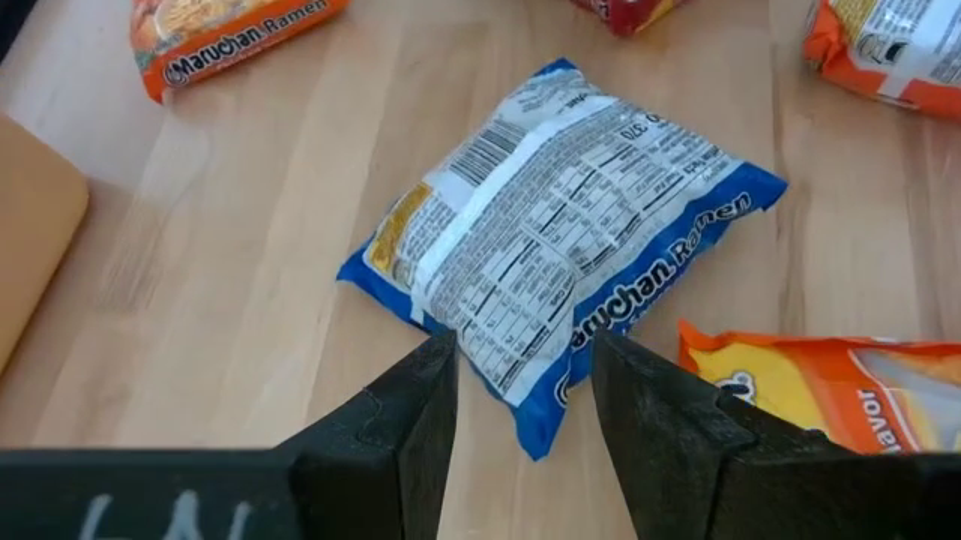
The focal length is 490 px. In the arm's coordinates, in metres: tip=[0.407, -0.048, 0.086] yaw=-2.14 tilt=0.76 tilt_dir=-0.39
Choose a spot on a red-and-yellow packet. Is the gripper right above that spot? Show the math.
Red-and-yellow packet: pixel (865, 389)
Where the gripper would land: (545, 399)
Offset right in the picture ≈ 0.098 m
Offset up in the picture ≈ 0.000 m
Picture right, in the arm's axes = (cos(yaw), sin(yaw)) = (cos(-2.14), sin(-2.14)) = (-0.539, -0.842)
Picture up, in the arm's axes = (-sin(yaw), cos(yaw)) = (0.842, -0.539)
Move = offset right × picture right + offset up × picture up = 0.098 × (-0.539, -0.842) + 0.000 × (0.842, -0.539) = (-0.053, -0.083) m
Target = tip + move = (0.407, -0.048) + (-0.053, -0.083) = (0.354, -0.131) m
Distance to move = √((-0.053)² + (-0.083)²) = 0.098 m
Lined up (within 0.02 m)? 0.098 ≥ 0.02, so no
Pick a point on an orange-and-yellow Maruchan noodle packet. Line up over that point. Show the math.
Orange-and-yellow Maruchan noodle packet: pixel (195, 36)
Where the gripper would land: (545, 399)
Offset right in the picture ≈ -0.181 m
Offset up in the picture ≈ 0.200 m
Picture right, in the arm's axes = (cos(yaw), sin(yaw)) = (cos(-2.14), sin(-2.14)) = (-0.539, -0.842)
Picture up, in the arm's axes = (-sin(yaw), cos(yaw)) = (0.842, -0.539)
Move = offset right × picture right + offset up × picture up = -0.181 × (-0.539, -0.842) + 0.200 × (0.842, -0.539) = (0.266, 0.045) m
Target = tip + move = (0.407, -0.048) + (0.266, 0.045) = (0.673, -0.003) m
Distance to move = √(0.266² + 0.045²) = 0.270 m
Lined up before moving (within 0.02 m)? 0.270 ≥ 0.02, so no
